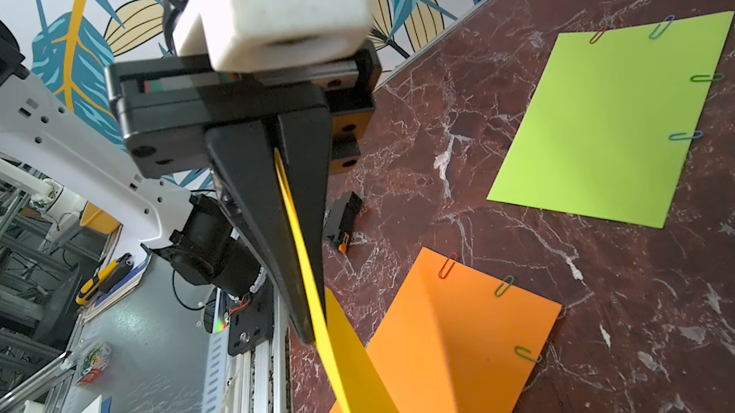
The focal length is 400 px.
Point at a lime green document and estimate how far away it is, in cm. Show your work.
Position in the image: (592, 161)
Edges: (540, 82), (692, 133)
Size in the image = sqrt((692 - 540)^2 + (133 - 82)^2) = 160 px
Real size: about 15.3 cm
Depth = focal length * real size / size in the image = 400 * 15.3 / 160 = 38.2 cm
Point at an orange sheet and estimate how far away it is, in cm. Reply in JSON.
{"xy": [453, 371], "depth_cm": 34.0}
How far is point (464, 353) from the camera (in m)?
0.342
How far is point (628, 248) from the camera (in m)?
0.309
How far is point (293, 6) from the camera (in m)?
0.083
